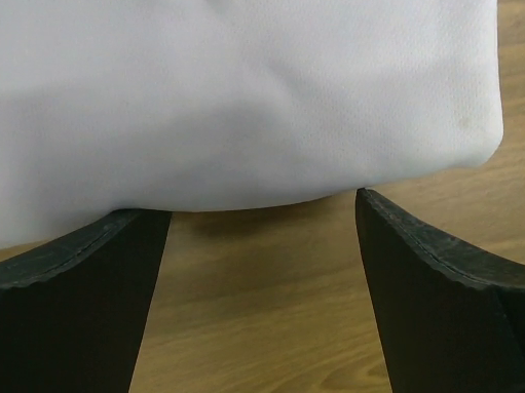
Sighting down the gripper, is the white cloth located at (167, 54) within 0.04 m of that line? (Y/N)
N
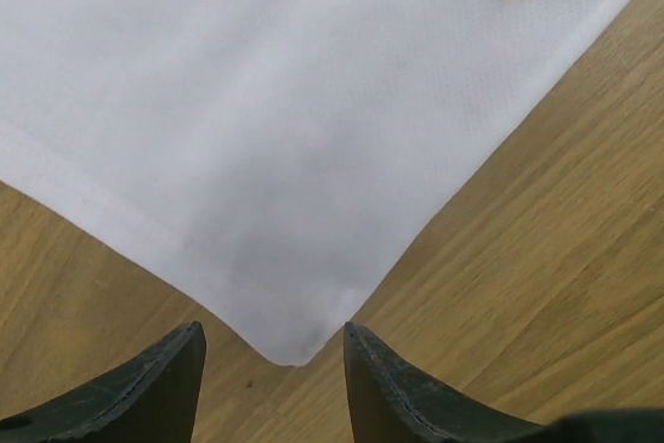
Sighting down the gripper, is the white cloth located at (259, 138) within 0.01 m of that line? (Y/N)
N
